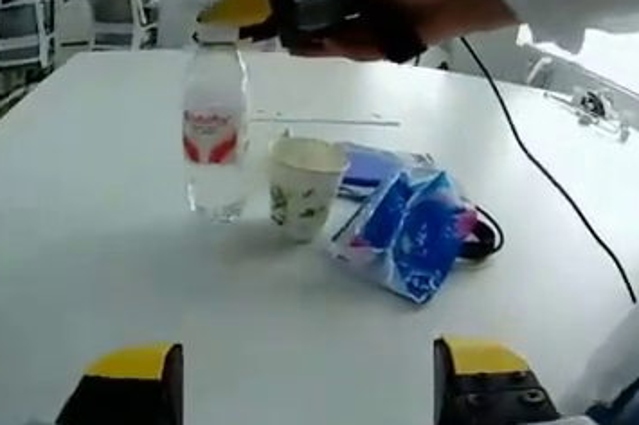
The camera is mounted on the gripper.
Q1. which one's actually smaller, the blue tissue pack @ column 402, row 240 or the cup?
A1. the cup

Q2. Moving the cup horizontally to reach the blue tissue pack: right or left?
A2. right

